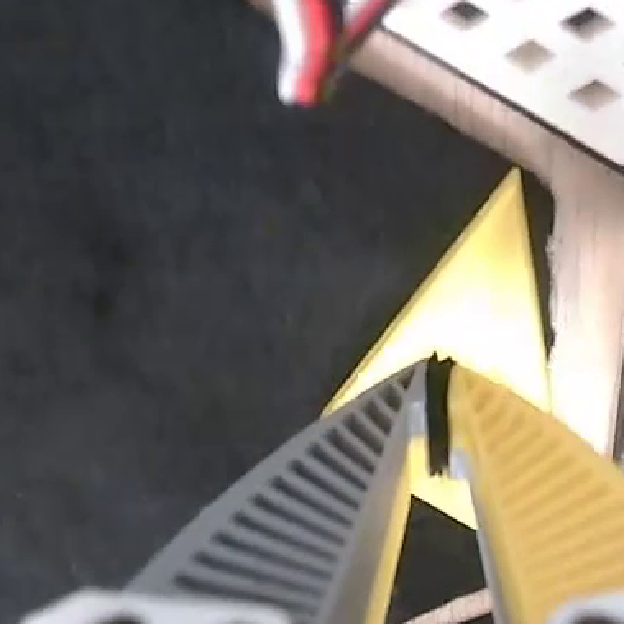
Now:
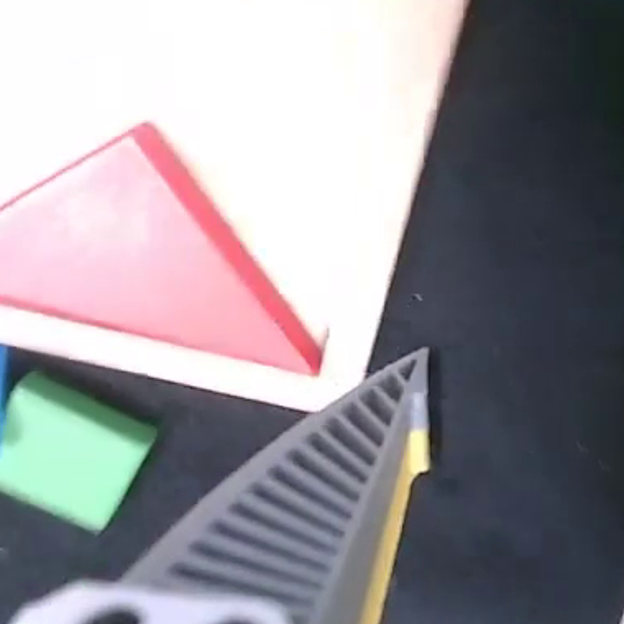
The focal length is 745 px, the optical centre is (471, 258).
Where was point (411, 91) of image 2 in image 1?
out of view
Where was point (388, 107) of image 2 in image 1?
out of view
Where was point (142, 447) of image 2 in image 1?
out of view
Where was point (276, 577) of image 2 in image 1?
on the gripper
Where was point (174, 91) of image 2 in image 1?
out of view
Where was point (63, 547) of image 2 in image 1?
out of view
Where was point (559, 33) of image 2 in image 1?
out of view
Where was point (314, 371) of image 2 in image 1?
out of view
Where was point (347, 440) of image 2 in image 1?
on the gripper
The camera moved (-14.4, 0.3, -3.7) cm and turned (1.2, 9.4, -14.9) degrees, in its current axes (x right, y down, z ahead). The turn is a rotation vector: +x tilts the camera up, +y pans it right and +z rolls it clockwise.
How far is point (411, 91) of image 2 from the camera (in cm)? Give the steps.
Match in image 1: out of view, so can't triangulate
Estimated depth ≈ 15.5 cm
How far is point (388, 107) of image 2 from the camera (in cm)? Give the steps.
Match in image 1: out of view, so can't triangulate
Estimated depth ≈ 15.8 cm
